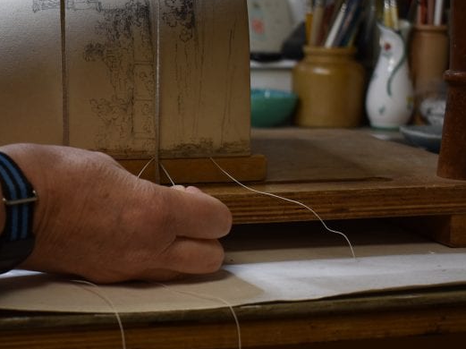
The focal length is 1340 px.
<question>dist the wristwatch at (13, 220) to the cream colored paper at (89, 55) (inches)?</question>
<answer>Just about 6.6 in.</answer>
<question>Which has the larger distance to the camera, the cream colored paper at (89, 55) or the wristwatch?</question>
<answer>Probably the cream colored paper.</answer>
